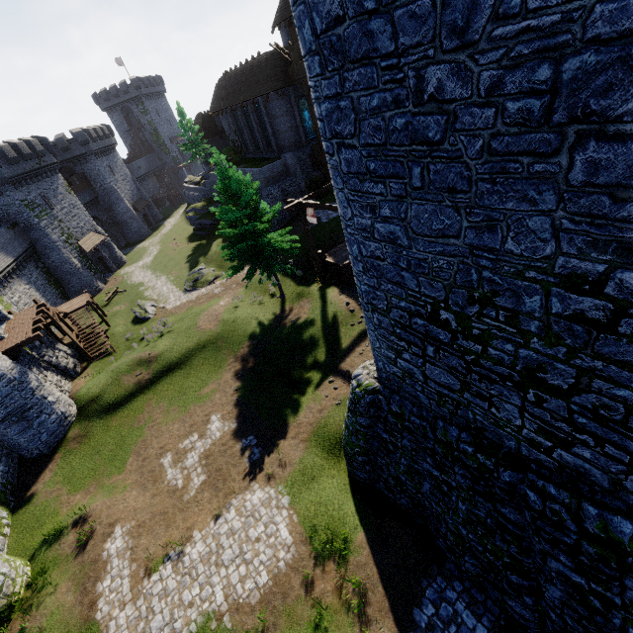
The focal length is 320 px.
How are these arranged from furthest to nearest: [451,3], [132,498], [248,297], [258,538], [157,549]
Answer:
1. [248,297]
2. [132,498]
3. [157,549]
4. [258,538]
5. [451,3]

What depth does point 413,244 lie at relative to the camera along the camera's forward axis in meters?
5.39

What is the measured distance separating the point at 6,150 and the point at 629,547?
5031cm

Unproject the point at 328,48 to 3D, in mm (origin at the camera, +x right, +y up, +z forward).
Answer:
(179, 3863, 4570)

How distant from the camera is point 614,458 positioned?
4652mm

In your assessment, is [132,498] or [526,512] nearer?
[526,512]

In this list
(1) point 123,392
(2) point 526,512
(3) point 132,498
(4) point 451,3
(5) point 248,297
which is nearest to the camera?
(4) point 451,3

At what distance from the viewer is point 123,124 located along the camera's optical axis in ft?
230

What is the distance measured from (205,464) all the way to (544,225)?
16839mm

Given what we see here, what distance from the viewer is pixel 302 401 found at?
56.1ft

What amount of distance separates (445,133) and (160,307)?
33.3m

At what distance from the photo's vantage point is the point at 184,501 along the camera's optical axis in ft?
47.2

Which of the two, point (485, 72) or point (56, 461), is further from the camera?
point (56, 461)

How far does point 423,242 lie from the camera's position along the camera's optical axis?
520 centimetres

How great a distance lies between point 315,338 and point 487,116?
56.7 ft

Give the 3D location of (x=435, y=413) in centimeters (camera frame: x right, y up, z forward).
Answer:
(302, -247, 802)

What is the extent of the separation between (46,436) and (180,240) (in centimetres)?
3558

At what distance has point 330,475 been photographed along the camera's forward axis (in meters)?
13.4

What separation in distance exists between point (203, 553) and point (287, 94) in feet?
127

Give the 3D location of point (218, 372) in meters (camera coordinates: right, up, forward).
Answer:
(-6.67, -3.79, 21.45)

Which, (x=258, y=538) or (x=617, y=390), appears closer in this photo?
(x=617, y=390)

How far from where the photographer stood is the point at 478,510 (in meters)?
7.62

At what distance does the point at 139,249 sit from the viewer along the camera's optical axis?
5106cm
